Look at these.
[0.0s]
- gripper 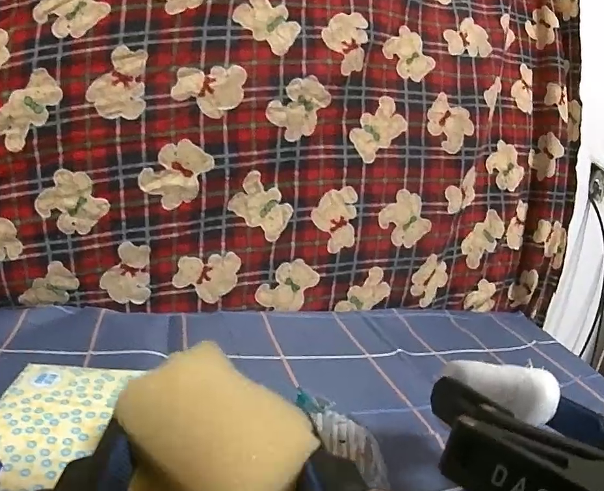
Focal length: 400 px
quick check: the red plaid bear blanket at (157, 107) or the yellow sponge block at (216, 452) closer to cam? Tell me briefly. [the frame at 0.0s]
That's the yellow sponge block.
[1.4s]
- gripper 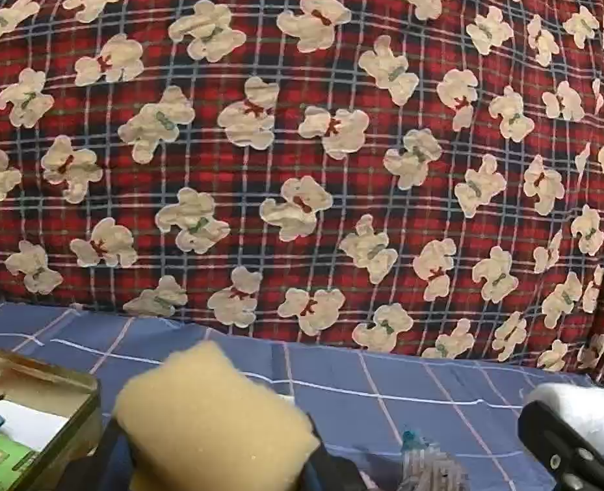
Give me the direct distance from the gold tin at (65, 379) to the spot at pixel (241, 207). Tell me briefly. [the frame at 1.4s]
It comes to 25.3 cm.
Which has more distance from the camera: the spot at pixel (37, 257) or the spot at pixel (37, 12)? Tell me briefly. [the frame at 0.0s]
My answer is the spot at pixel (37, 257).
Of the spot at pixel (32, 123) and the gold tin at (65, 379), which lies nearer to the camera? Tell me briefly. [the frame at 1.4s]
Should be the gold tin at (65, 379).
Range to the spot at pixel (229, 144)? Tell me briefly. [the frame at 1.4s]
The camera is 39.2 cm from the spot at pixel (229, 144).
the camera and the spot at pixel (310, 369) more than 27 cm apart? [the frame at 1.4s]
Yep.
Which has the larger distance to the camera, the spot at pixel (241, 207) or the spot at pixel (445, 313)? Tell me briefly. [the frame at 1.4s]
Probably the spot at pixel (445, 313).
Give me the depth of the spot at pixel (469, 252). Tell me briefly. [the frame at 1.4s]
Its depth is about 47.2 cm.
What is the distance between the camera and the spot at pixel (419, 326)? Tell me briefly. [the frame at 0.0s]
That's 47.3 cm.
